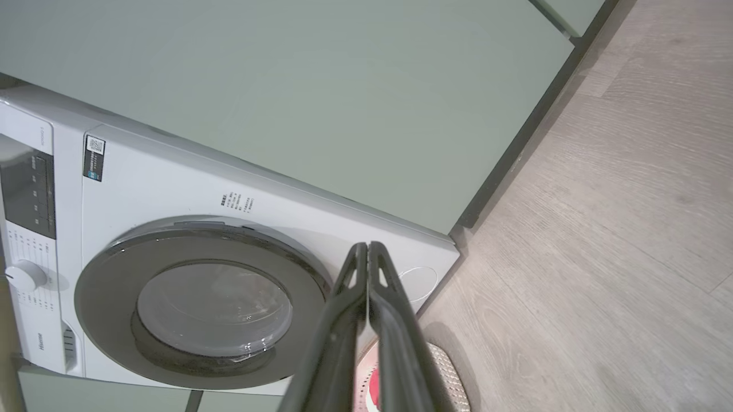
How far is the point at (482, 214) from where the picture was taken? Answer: 69.6 cm
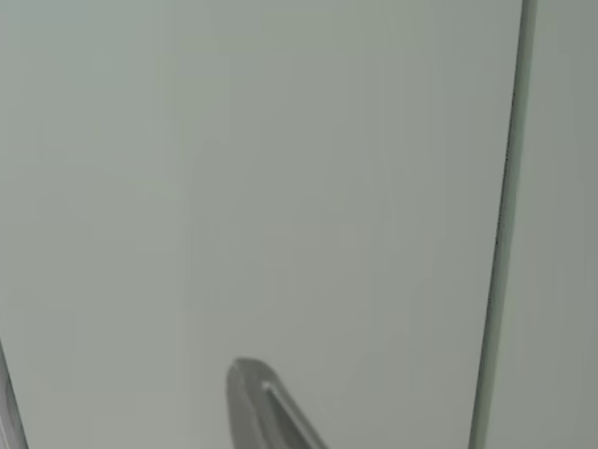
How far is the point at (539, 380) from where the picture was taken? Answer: 67.8 cm
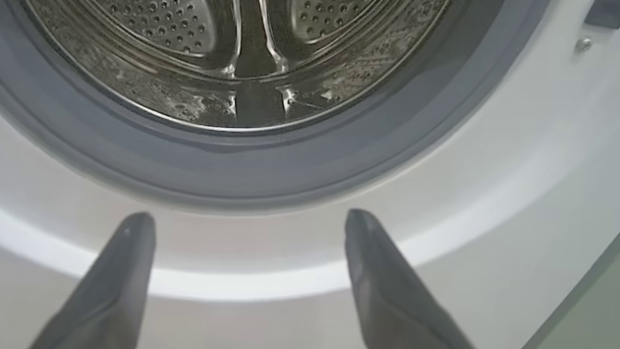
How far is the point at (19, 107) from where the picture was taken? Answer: 28.0 cm
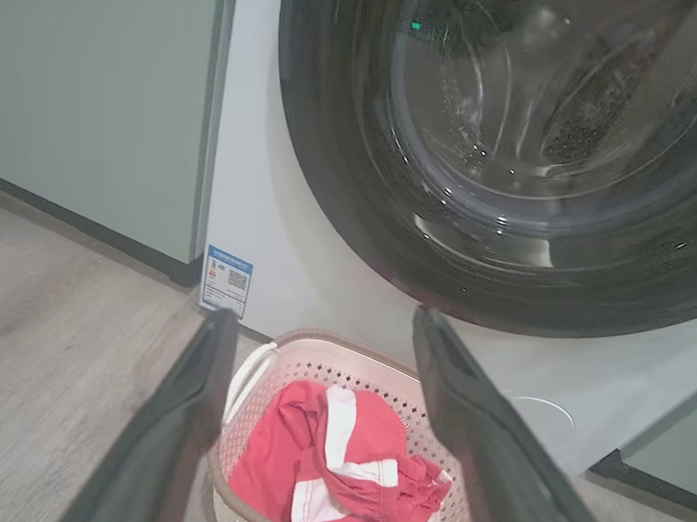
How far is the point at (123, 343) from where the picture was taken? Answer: 63.0 cm
